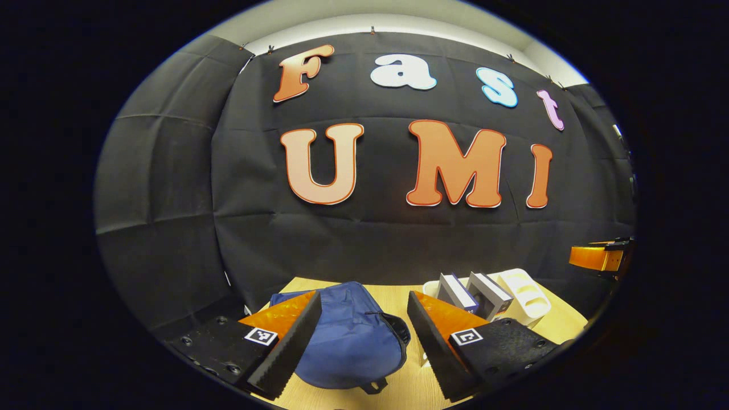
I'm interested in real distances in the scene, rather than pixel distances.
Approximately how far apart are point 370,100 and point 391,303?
0.796 meters

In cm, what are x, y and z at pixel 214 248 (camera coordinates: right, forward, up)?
(-60.1, 53.0, -18.3)

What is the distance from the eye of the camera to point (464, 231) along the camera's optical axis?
0.599 m

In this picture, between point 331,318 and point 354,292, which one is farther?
point 354,292

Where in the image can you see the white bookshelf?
(520, 294)

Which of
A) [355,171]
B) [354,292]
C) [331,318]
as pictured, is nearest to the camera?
[331,318]

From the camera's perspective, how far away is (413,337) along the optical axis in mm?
360

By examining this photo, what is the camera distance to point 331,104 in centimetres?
52.6

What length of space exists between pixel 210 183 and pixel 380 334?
2.624 feet

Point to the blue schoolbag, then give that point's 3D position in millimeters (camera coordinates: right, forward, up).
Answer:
(347, 336), at (-38, 324, -338)

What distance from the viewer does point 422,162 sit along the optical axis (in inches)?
21.09

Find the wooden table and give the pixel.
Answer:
[564, 319]

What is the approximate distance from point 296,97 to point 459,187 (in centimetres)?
69.5

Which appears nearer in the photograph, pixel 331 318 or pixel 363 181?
pixel 331 318

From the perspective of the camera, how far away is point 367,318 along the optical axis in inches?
15.27

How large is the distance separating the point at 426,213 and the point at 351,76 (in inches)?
24.35

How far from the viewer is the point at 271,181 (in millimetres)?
642

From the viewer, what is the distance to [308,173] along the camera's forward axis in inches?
23.67

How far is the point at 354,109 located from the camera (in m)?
0.521

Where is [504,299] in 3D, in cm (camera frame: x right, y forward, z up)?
(25.1, 21.2, -18.4)
